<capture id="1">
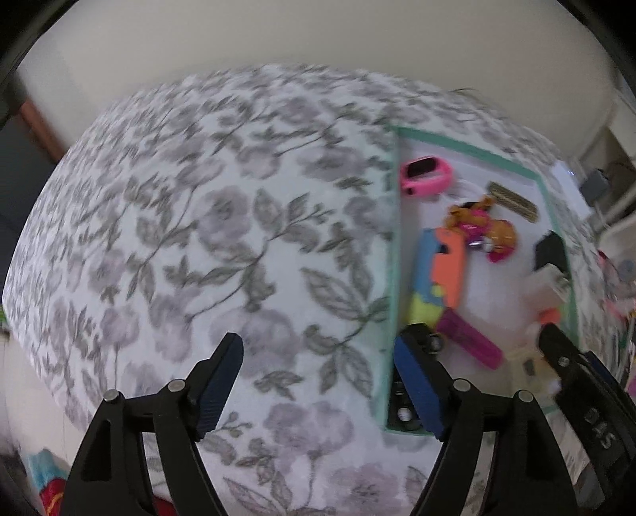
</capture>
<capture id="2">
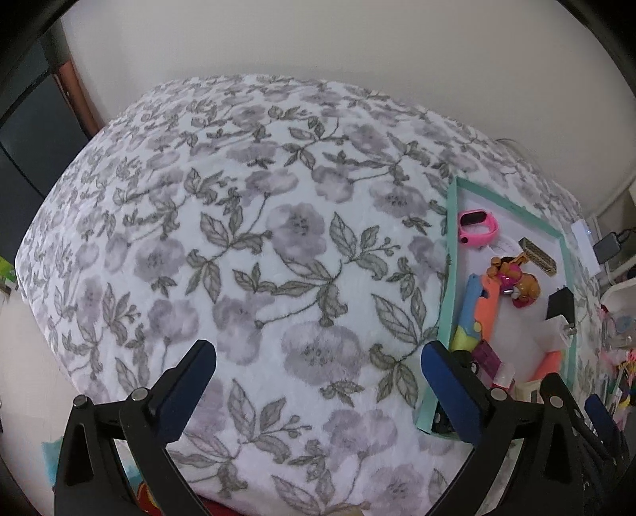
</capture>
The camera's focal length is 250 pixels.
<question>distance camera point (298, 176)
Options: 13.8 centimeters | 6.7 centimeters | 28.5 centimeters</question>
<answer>28.5 centimeters</answer>
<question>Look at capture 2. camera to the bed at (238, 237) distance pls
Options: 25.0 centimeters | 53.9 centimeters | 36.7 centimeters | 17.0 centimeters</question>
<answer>25.0 centimeters</answer>
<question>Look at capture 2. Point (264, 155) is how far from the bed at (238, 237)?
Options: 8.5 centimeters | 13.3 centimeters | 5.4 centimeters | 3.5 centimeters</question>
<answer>13.3 centimeters</answer>
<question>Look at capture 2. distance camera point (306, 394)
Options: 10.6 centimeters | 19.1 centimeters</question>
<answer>19.1 centimeters</answer>
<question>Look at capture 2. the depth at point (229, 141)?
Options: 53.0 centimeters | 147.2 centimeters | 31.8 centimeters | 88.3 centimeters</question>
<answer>31.8 centimeters</answer>
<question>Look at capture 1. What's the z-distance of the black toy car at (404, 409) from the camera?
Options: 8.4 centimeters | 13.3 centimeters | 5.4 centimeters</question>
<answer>13.3 centimeters</answer>
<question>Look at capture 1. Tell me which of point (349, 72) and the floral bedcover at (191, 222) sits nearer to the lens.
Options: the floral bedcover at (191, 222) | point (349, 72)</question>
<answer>the floral bedcover at (191, 222)</answer>
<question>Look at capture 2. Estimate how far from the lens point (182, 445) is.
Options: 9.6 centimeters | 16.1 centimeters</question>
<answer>16.1 centimeters</answer>
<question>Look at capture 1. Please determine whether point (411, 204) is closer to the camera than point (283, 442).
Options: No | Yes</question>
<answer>No</answer>
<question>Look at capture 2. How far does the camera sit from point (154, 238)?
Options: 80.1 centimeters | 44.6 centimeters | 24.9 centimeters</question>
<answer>24.9 centimeters</answer>
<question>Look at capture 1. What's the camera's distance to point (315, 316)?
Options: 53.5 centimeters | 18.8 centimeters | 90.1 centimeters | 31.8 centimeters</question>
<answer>18.8 centimeters</answer>
